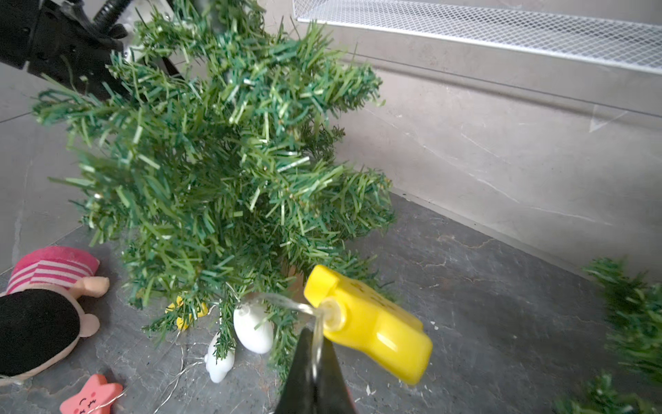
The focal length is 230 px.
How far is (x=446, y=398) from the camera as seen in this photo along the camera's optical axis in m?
0.281

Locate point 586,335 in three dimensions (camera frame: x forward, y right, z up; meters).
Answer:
(0.323, 0.375, -0.167)

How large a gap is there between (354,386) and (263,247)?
226 mm

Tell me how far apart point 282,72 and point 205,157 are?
0.211ft

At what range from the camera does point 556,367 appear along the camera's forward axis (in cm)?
30.0

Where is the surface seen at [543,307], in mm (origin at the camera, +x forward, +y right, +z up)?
(348, 338, -140)

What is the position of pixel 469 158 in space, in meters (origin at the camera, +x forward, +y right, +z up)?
(0.411, 0.267, 0.081)

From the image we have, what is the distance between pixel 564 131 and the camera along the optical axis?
1.048 ft

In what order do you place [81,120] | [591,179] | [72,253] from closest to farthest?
[81,120]
[591,179]
[72,253]

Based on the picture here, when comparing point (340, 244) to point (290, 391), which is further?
point (340, 244)

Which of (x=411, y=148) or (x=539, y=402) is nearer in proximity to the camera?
(x=539, y=402)

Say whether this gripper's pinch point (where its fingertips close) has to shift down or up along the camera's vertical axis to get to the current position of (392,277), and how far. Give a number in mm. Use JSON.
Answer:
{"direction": "down", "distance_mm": 58}

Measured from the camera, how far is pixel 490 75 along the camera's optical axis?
0.332m

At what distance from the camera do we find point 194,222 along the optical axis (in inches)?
5.15

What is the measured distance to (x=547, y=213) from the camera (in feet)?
1.268

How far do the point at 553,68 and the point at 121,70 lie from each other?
45.8cm

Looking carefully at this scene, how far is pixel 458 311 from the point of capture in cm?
34.7

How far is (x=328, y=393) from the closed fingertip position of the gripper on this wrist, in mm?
34

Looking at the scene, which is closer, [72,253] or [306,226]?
[306,226]

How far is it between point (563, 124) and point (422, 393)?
382mm

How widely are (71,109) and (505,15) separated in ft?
1.430

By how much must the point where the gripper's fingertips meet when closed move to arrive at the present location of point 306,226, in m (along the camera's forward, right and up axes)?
(0.044, -0.008, 0.040)

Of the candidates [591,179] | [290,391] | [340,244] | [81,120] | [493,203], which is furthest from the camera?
[493,203]

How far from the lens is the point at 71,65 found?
0.183 m

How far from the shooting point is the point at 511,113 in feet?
1.124

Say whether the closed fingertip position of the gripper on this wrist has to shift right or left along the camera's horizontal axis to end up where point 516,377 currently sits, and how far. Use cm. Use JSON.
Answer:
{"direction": "right", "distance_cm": 25.1}

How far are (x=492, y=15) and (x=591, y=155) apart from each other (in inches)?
8.76
